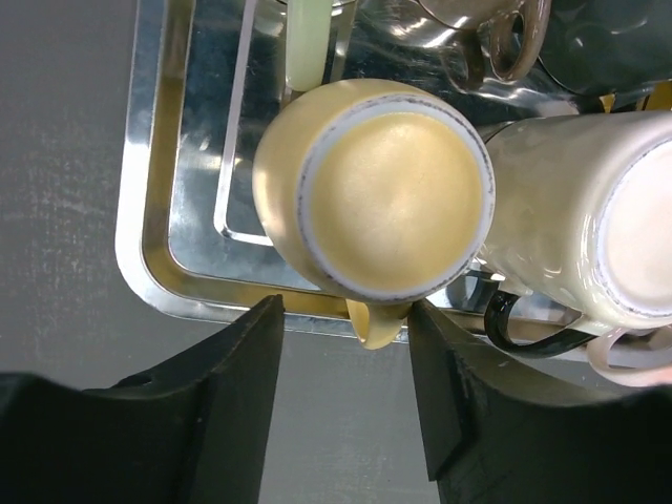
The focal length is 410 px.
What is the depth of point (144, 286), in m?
0.19
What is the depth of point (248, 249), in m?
0.21
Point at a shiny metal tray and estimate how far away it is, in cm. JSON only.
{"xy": [196, 256], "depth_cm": 20.4}
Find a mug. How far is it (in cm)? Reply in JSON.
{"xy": [374, 181], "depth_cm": 10.5}
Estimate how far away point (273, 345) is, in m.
0.13
